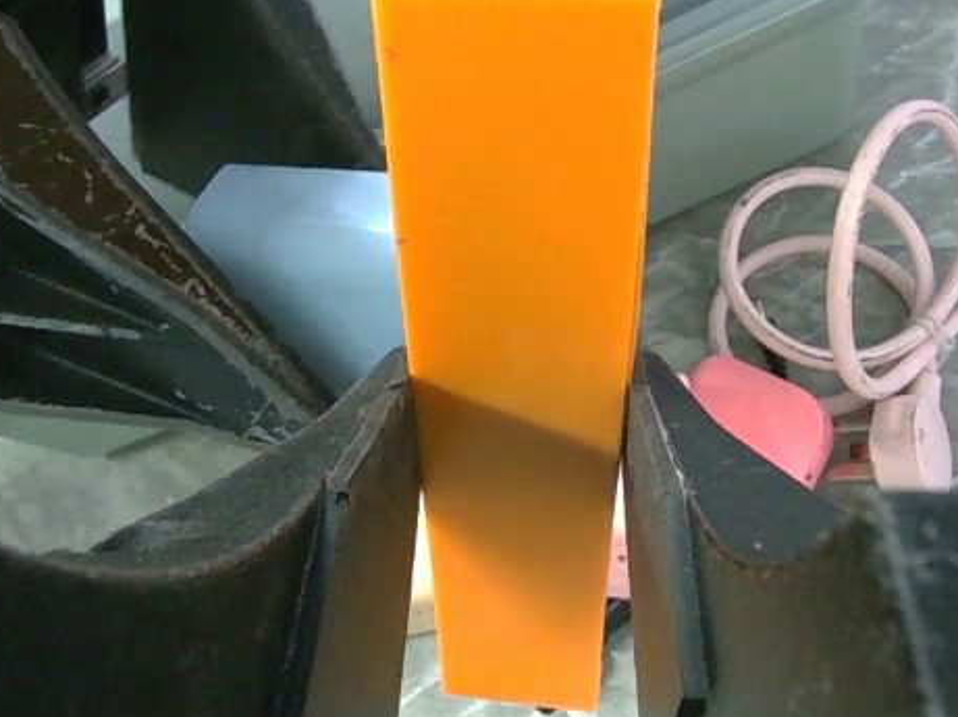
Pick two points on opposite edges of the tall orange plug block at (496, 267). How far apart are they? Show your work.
Actual size ≈ 3.0 cm
Endpoints: (400, 264), (639, 272)
Apparent size = √((639 − 400)² + (272 − 264)²) = 239 px
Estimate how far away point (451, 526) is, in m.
0.147
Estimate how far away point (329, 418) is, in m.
0.119
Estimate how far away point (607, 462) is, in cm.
13.4
